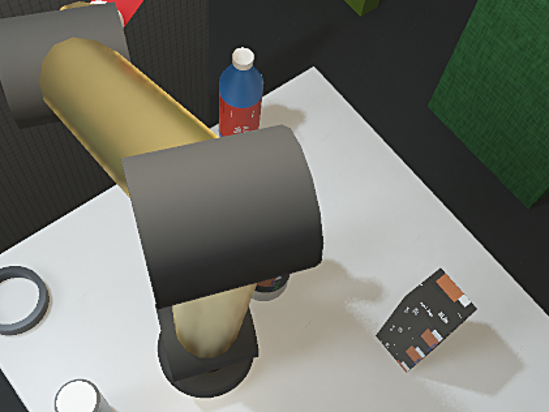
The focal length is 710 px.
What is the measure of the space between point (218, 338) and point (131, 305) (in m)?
0.337

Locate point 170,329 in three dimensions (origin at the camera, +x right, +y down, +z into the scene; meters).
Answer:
(-0.127, 0.152, 0.892)

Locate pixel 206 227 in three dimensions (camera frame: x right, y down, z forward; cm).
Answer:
(-4.1, 1.3, 44.0)

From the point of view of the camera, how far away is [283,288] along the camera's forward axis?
41.89 inches

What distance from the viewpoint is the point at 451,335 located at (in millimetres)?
1072

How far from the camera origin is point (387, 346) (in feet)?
3.423

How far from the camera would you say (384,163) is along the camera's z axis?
1194 millimetres

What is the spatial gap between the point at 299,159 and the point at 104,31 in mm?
292

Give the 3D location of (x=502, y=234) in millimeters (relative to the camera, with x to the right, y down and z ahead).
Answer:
(700, 87, 2140)

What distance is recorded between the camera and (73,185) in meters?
1.751

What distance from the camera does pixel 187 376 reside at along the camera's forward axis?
914 mm

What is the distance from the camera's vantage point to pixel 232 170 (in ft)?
1.478

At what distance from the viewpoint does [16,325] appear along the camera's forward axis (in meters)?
1.010

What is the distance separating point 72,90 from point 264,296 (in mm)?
534

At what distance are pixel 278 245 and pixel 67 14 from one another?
34.9 centimetres

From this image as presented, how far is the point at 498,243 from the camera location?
212.5cm

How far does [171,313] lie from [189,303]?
1.012 feet
